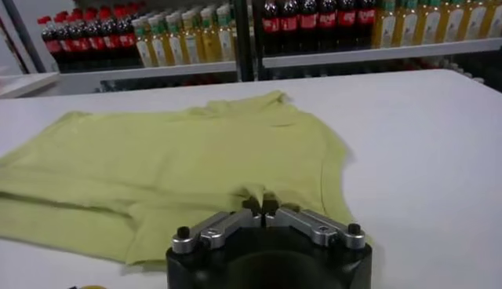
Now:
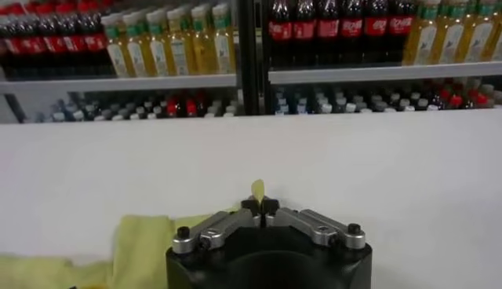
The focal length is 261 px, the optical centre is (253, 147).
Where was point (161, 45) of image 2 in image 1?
[177, 40]
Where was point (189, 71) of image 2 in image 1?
[200, 60]
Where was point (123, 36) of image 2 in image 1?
[148, 34]
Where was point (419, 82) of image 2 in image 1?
[393, 63]
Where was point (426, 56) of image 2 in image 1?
[389, 41]
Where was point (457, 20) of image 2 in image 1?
[412, 11]
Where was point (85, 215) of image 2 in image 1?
[146, 127]
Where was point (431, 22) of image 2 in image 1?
[391, 13]
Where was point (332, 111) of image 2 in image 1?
hidden
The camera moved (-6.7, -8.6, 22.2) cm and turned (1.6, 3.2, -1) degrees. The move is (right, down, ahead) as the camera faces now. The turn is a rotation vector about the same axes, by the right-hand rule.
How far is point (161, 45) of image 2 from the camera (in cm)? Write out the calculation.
Same point in image 1: (177, 40)
Lens distortion: small
With the camera's turn undone = (177, 40) rotated by (-1.6, -3.2, 1) degrees = (164, 45)
Disparity in x = 164 − 161 = 3 px, too small to triangulate
Depth ≈ 83.6 cm
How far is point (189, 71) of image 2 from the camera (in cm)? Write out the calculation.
Same point in image 1: (200, 60)
Lens distortion: small
With the camera's turn undone = (200, 60) rotated by (-1.6, -3.2, 1) degrees = (187, 66)
Disparity in y = 66 − 71 = -5 px, too small to triangulate
Depth ≈ 87.0 cm
